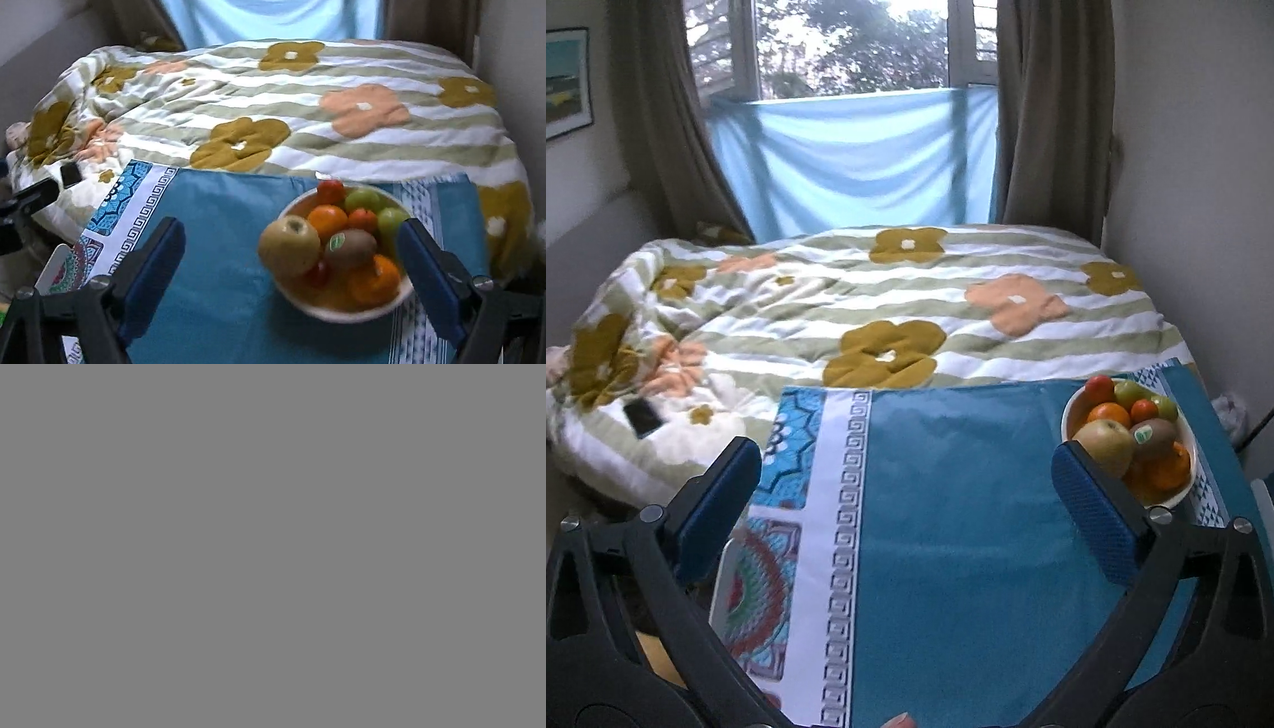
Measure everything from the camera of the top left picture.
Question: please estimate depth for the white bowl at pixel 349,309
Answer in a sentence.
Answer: The camera is separated from the white bowl at pixel 349,309 by 30.2 cm.

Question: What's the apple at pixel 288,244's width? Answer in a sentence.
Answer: To fit around the apple at pixel 288,244, the fingers should spread 7.1 cm.

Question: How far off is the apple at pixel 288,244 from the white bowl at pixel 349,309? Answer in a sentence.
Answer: The segment joining the white bowl at pixel 349,309 and the apple at pixel 288,244 has a length of 11.4 cm.

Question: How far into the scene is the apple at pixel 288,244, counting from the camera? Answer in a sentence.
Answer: The distance from the camera to the apple at pixel 288,244 is 30.3 cm.

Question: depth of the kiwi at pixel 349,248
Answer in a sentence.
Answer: Along the camera's viewing axis, the kiwi at pixel 349,248 is 30.3 cm out.

